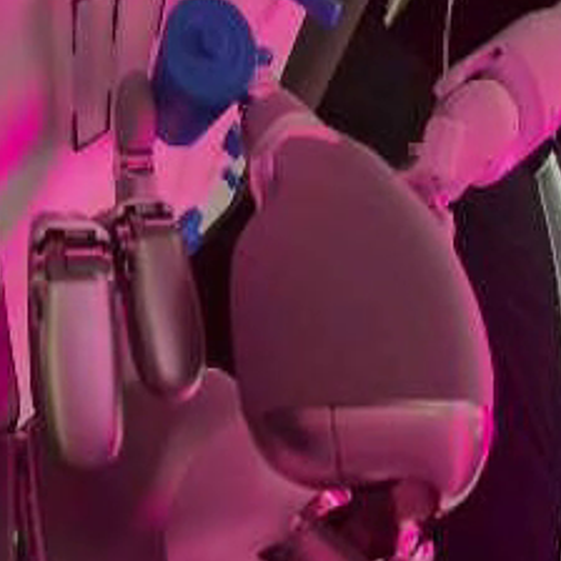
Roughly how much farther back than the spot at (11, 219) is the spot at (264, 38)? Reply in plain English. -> Along the optical axis, the spot at (264, 38) is offset behind the spot at (11, 219) by 11.2 cm.
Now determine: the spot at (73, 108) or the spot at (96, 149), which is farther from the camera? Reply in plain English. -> Measured from the camera, the farther of the spot at (73, 108) and the spot at (96, 149) is the spot at (96, 149).
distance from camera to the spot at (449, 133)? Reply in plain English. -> The depth of the spot at (449, 133) is 30.6 cm.
